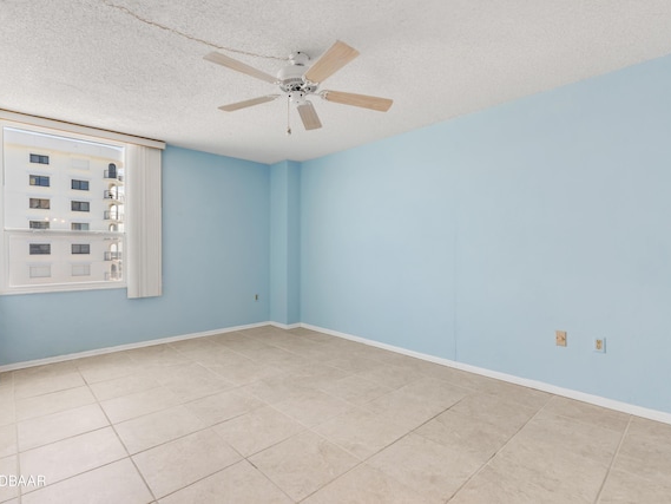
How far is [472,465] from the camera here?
6.47 ft

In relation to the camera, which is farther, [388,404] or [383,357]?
[383,357]

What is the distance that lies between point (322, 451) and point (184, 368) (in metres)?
2.05

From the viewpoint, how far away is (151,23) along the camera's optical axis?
6.60 ft

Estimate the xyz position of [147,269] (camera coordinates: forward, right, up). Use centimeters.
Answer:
(427, -236, -22)

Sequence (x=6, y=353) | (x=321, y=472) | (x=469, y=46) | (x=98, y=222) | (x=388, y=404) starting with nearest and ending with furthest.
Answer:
(x=321, y=472) → (x=469, y=46) → (x=388, y=404) → (x=6, y=353) → (x=98, y=222)

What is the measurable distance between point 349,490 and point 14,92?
4.01 m

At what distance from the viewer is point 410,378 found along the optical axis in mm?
3303

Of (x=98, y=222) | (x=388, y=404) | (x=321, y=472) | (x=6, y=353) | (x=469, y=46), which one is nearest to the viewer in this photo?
(x=321, y=472)

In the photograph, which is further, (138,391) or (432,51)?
(138,391)

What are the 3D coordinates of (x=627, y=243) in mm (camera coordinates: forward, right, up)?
(2659, 2212, 63)

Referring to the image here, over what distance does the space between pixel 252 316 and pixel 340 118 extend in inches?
129

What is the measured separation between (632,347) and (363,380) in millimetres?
2110

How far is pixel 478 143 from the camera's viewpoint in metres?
3.46

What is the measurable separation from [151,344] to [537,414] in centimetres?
422

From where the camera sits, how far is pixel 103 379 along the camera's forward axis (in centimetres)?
319

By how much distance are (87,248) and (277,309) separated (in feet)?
8.73

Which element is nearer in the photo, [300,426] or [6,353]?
[300,426]

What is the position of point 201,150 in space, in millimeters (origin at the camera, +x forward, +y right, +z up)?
(4739, -1870, 1409)

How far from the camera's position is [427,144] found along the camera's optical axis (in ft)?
12.7

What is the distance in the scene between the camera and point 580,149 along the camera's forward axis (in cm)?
287

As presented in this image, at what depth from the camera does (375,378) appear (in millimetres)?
3293

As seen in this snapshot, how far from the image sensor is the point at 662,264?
2531 mm
